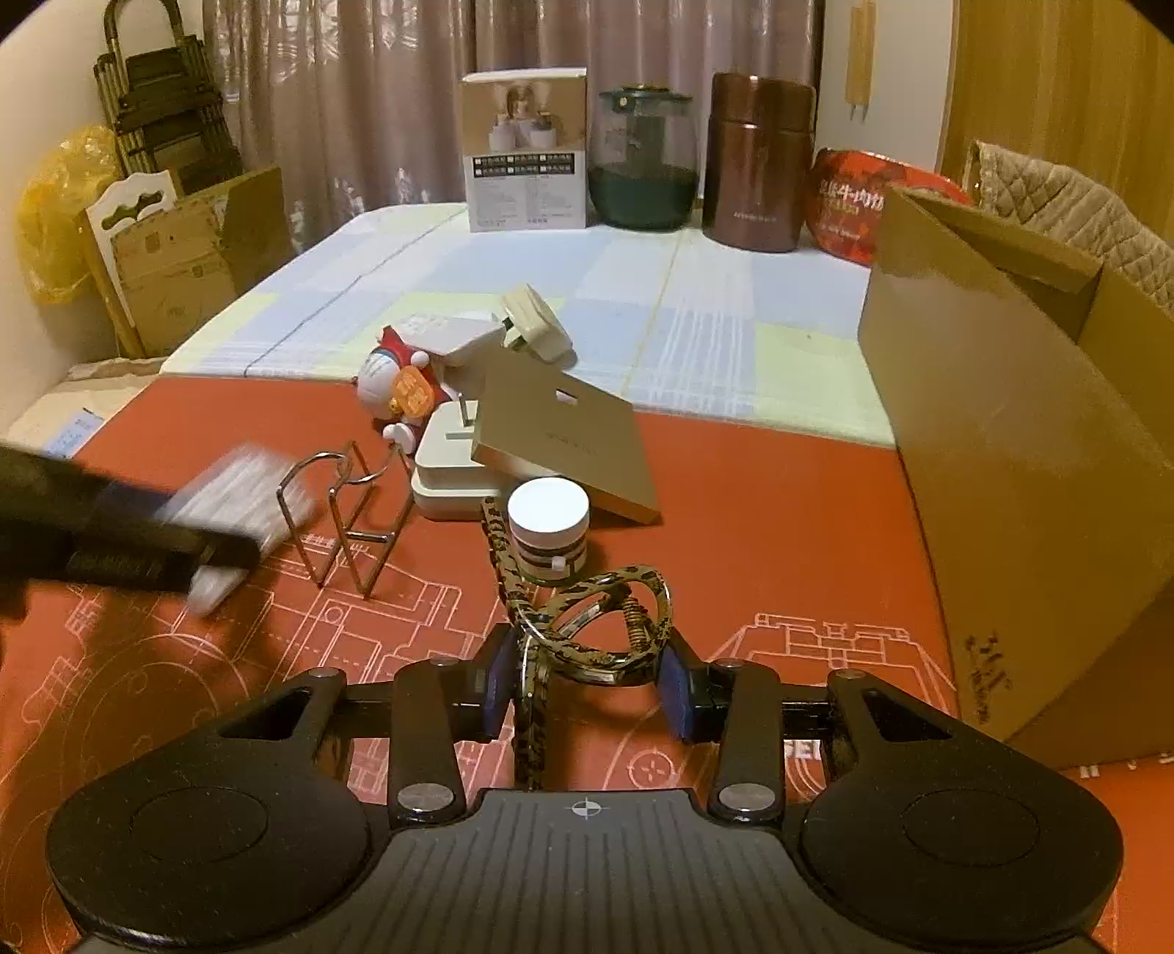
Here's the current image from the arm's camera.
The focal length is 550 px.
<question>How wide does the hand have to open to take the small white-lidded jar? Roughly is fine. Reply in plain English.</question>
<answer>Looks like 29 millimeters.</answer>
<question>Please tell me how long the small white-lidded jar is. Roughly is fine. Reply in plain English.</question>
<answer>It measures roughly 42 millimeters.</answer>
